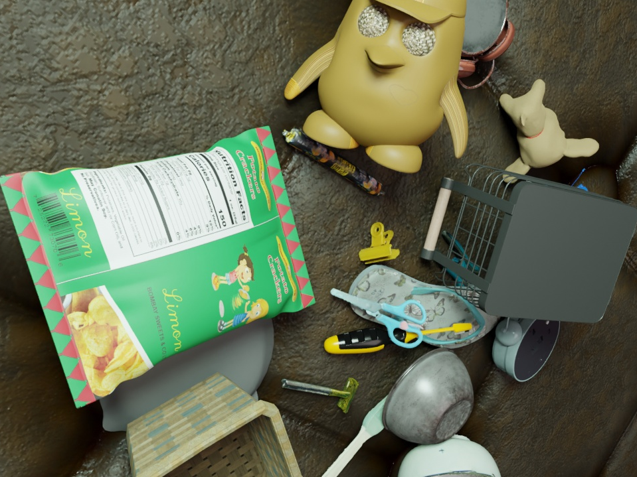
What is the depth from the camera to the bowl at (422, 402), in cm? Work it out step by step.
Edges: (432, 350), (432, 444)
Actual size across the view ≈ 13.0 cm
Apparent size = 444 - 350 = 94 px
Focal length ≈ 610 px
Depth = focal length * actual size / apparent size = 610 * 13.0 / 94 = 84.4 cm
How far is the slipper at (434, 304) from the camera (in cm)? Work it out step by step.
Edges: (361, 272), (479, 338)
Actual size across the view ≈ 18.3 cm
Apparent size = sqrt((479 - 361)^2 + (338 - 272)^2) = 135 px
Depth = focal length * actual size / apparent size = 610 * 18.3 / 135 = 82.7 cm
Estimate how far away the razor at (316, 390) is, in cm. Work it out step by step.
Edges: (281, 380), (349, 407)
Actual size across the view ≈ 9.3 cm
Apparent size = sqrt((349 - 281)^2 + (407 - 380)^2) = 73 px
Depth = focal length * actual size / apparent size = 610 * 9.3 / 73 = 77.7 cm
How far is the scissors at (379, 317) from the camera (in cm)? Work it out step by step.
Edges: (331, 295), (424, 308)
Actual size across the view ≈ 11.5 cm
Apparent size = sqrt((424 - 331)^2 + (308 - 295)^2) = 94 px
Depth = focal length * actual size / apparent size = 610 * 11.5 / 94 = 74.6 cm
